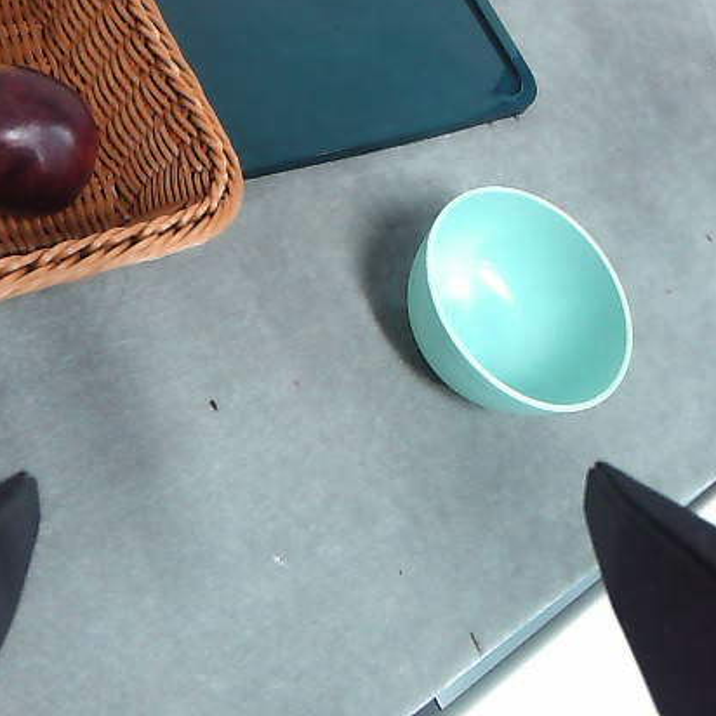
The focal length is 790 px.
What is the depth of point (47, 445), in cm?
31.8
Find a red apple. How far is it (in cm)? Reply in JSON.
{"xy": [14, 150], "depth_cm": 29.5}
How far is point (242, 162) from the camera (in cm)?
41.2
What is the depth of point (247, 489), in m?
0.345
